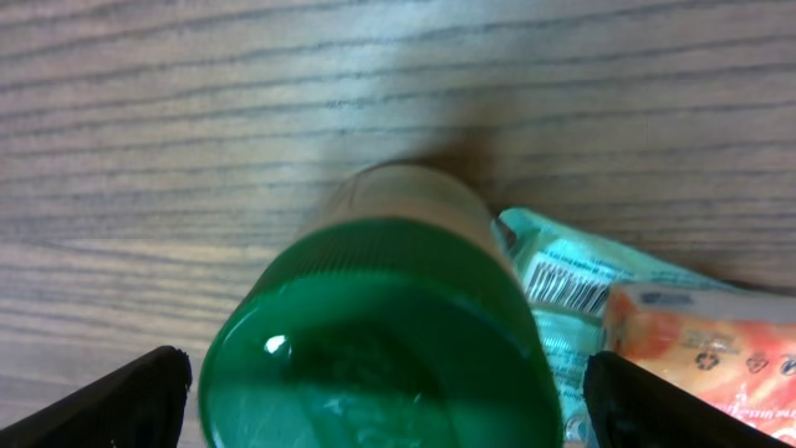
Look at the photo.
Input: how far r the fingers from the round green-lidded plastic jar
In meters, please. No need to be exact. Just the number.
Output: 0.03
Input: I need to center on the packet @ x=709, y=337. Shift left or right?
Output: right
